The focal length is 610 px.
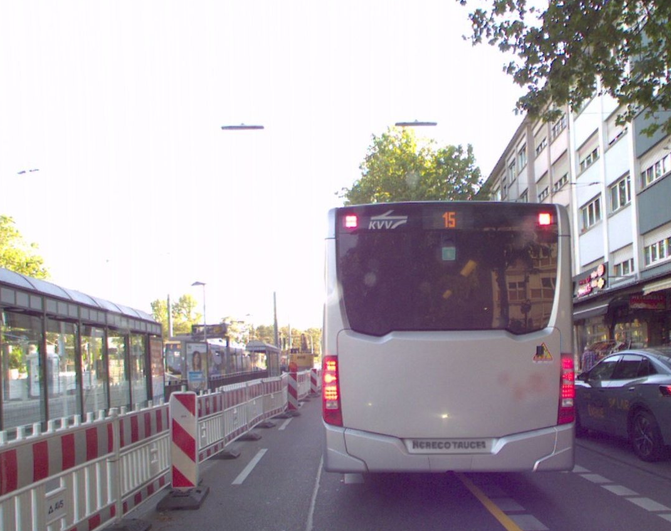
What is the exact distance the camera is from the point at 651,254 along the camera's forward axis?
2132cm

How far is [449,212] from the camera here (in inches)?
241

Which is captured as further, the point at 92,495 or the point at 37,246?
the point at 37,246

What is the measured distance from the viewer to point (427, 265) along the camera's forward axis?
596cm

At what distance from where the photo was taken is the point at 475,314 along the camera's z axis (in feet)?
19.2

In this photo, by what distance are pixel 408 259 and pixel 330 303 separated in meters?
0.88

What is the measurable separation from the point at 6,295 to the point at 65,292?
255cm

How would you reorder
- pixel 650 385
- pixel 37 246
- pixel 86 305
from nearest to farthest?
pixel 650 385 → pixel 86 305 → pixel 37 246

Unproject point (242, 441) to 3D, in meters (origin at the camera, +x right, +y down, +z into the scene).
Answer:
(-1.71, 3.26, 11.22)

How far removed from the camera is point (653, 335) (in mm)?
21242

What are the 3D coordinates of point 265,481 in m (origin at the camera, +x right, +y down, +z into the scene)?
(-0.86, 2.65, 7.39)

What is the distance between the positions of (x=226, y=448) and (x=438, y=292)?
17.6ft

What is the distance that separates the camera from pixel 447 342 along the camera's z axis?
5.80 metres

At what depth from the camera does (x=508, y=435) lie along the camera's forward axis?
5629 mm

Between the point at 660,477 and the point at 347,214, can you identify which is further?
the point at 660,477

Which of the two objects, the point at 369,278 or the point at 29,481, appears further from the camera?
the point at 369,278

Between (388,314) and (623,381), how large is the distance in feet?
16.4

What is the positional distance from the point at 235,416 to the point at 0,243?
5811 centimetres

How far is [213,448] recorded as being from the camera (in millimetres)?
8958

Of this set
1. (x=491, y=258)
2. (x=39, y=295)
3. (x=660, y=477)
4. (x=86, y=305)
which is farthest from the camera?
(x=86, y=305)

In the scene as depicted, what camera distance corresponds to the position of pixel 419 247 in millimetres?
6030

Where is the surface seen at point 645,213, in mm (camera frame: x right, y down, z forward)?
(11208, -1858, 21522)

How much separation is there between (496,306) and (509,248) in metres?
0.58
